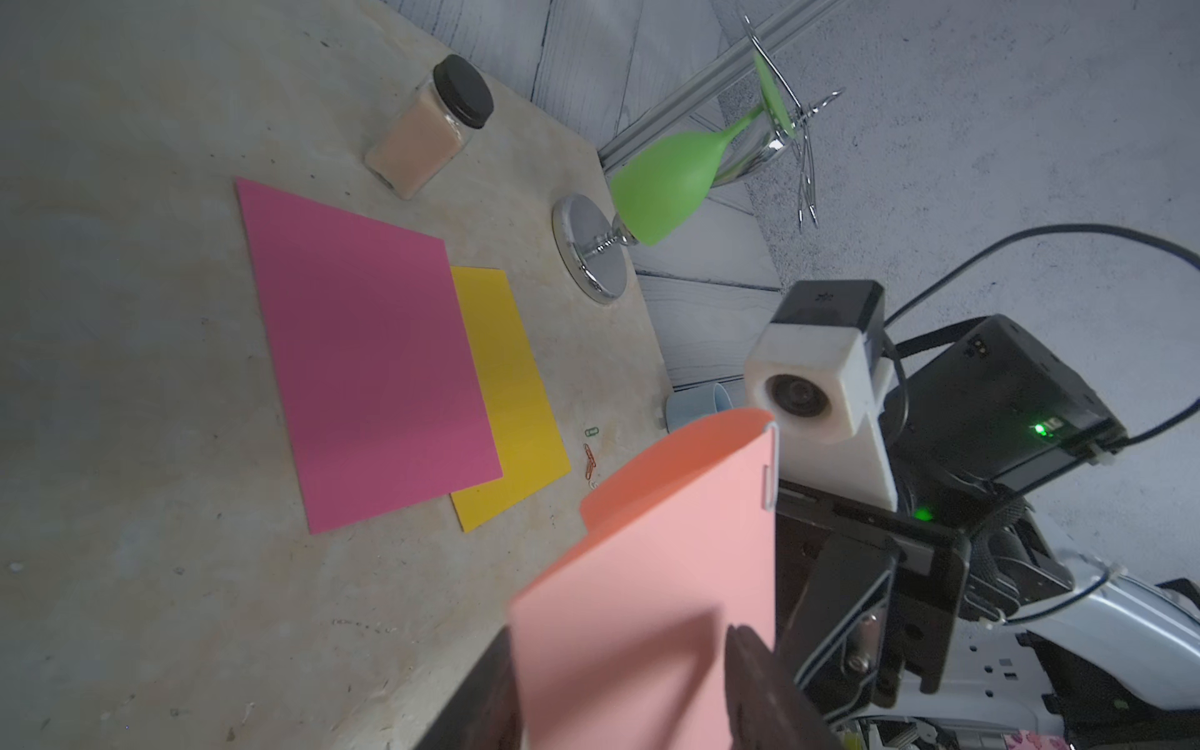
Between the yellow document @ column 514, row 404 and the silver paperclip, the one that comes first in depth is the silver paperclip.
Side to side, the width of the magenta document @ column 370, row 351 is about 14 centimetres.
The maximum extent of the magenta document @ column 370, row 351 is roughly 20 centimetres.
A straight line from the silver paperclip @ column 771, row 469 to the yellow document @ column 514, row 404 would be 33 centimetres long.
